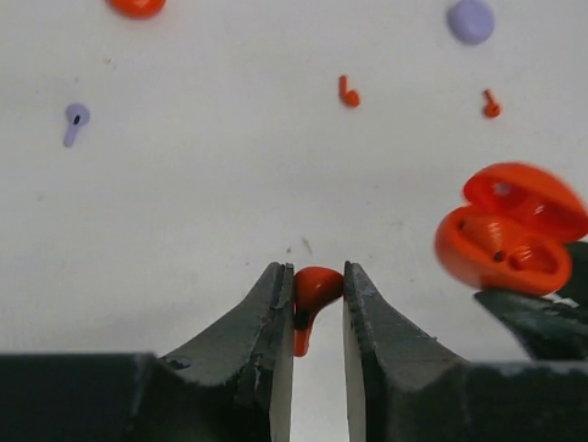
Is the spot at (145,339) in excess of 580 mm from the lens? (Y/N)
N.

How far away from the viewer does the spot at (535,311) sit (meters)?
Around 0.170 m.

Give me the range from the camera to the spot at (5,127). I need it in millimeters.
Around 353 mm.

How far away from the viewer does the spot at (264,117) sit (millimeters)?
Around 411 mm.

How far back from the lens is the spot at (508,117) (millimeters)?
Around 486 mm.

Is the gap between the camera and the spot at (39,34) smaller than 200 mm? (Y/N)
N.

